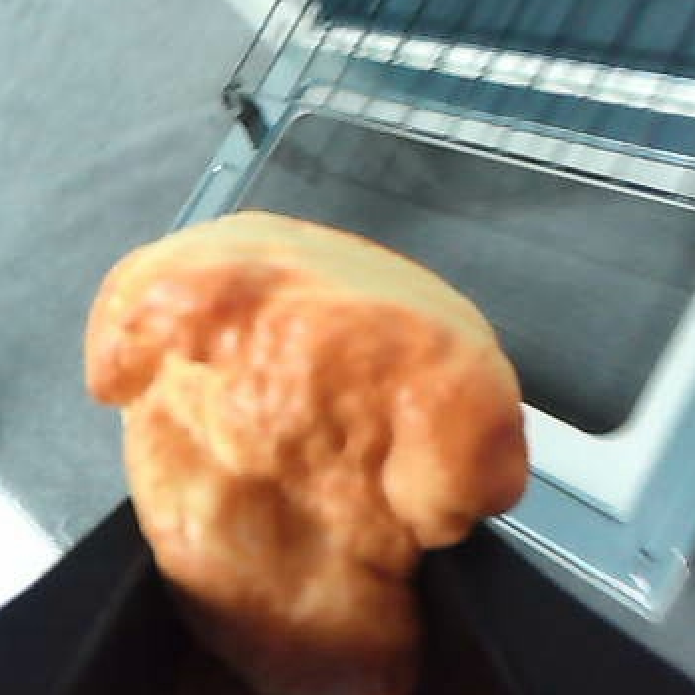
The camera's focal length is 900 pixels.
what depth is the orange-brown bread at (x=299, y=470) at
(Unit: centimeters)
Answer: approximately 8.4 centimeters
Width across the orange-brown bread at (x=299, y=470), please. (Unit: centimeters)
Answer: approximately 4.0 centimeters
